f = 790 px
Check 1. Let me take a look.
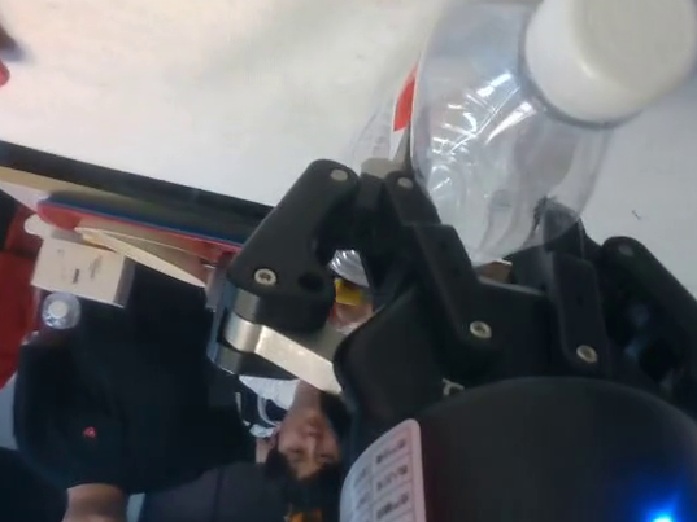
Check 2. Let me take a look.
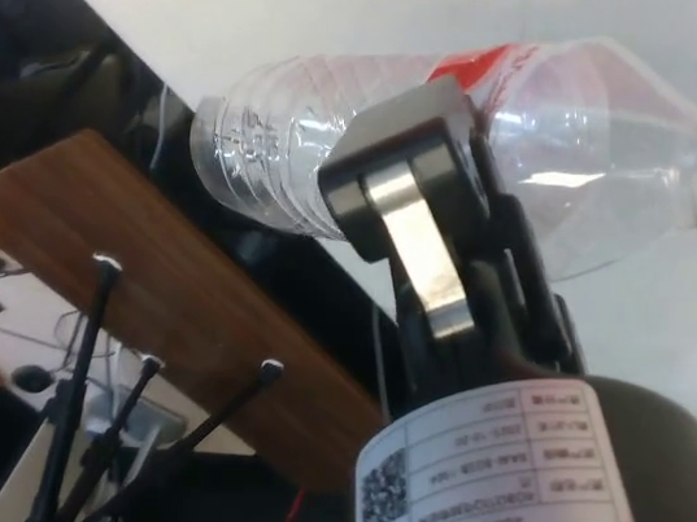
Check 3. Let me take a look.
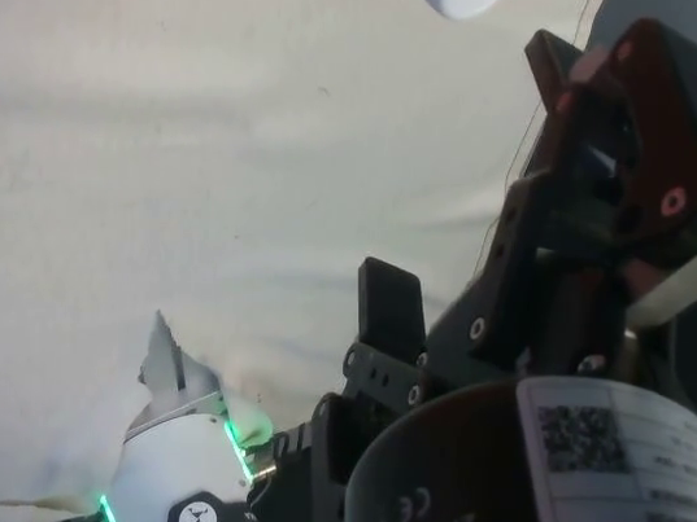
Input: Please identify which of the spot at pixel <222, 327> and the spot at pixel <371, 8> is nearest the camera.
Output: the spot at pixel <371, 8>
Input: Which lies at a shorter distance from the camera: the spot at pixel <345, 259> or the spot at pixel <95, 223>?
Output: the spot at pixel <95, 223>
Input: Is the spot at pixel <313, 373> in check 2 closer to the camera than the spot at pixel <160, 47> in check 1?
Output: no
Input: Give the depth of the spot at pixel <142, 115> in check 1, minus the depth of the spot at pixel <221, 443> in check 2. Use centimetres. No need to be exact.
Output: -107cm
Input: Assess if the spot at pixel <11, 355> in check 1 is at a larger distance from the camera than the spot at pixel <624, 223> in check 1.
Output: yes
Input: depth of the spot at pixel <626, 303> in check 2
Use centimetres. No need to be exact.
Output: 66cm
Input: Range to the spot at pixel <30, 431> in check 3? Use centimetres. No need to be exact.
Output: 75cm
